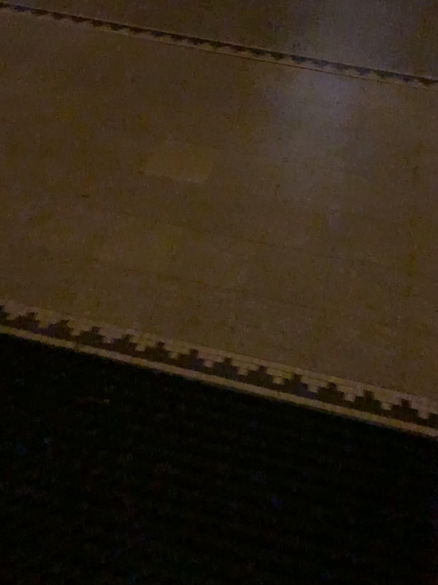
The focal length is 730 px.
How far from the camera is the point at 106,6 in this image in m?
2.94

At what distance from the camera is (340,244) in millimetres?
1996

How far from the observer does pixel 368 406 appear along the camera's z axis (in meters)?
1.61

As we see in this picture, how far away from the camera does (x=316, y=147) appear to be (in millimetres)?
2330

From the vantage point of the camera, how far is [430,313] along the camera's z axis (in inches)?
71.9

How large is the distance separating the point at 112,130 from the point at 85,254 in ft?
1.91

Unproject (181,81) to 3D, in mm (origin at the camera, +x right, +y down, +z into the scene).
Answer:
(-130, -737, 2554)

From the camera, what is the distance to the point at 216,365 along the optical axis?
1.66m

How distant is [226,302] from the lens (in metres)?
1.81

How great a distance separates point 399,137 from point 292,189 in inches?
19.4

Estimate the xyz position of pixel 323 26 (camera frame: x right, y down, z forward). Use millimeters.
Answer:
(423, -1075, 2943)

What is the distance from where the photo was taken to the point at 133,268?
1873 millimetres

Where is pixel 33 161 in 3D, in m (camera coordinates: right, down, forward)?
(-0.55, -0.39, 2.16)

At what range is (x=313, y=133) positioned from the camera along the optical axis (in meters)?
2.38
